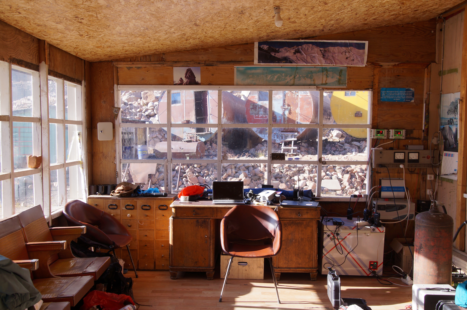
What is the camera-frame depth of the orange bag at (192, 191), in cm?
528.2
